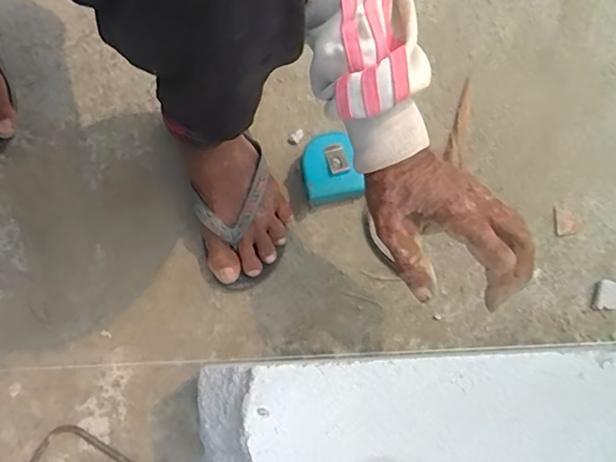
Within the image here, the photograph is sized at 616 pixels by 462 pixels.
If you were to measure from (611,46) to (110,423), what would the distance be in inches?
29.96

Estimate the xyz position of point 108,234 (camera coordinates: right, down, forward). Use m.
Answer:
(-0.234, 0.004, 0.606)

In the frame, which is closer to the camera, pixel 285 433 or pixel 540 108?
pixel 285 433

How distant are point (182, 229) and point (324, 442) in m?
0.318

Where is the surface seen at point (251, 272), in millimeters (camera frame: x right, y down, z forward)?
(-63, 46, 579)

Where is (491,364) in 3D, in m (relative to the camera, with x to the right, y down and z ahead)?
(0.135, 0.099, 0.392)

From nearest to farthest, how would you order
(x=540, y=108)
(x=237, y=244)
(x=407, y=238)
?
(x=407, y=238) → (x=237, y=244) → (x=540, y=108)

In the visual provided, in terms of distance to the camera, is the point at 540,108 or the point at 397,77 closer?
the point at 397,77

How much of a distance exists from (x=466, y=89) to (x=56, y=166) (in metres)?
0.513

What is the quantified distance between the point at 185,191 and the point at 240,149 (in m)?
0.091

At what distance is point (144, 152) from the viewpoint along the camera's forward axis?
0.626m

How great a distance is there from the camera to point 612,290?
607 millimetres

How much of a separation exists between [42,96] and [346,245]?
41.8 centimetres

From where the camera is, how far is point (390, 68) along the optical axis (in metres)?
0.364

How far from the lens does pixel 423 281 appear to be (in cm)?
40.2

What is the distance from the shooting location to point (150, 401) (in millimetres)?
565

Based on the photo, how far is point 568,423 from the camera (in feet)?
1.255

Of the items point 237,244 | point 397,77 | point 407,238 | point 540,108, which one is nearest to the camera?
point 397,77

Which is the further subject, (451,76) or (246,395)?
(451,76)

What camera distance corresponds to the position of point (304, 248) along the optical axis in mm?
609

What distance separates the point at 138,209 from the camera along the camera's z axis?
0.611 m

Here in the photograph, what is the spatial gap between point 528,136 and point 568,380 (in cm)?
35.7

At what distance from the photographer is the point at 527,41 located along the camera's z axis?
2.222ft
